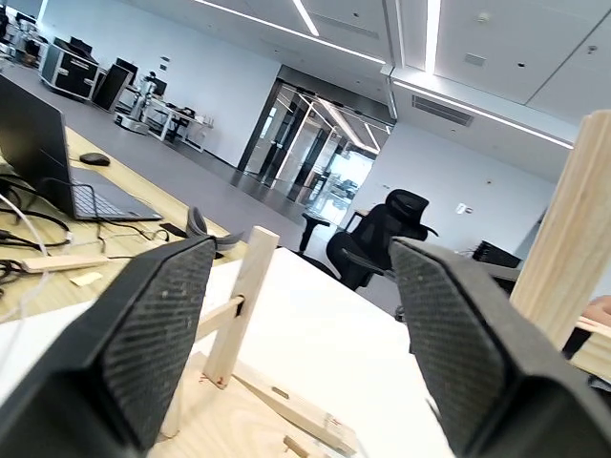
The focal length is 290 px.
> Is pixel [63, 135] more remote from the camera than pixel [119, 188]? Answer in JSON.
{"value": false}
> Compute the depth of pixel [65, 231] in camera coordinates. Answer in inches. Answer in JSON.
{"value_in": 24}
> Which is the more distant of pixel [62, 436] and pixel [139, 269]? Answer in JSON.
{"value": "pixel [139, 269]"}
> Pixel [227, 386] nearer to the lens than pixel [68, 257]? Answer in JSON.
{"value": true}
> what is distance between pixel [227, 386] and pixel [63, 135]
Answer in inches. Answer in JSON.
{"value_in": 21}
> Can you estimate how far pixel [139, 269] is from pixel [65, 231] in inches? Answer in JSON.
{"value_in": 28}
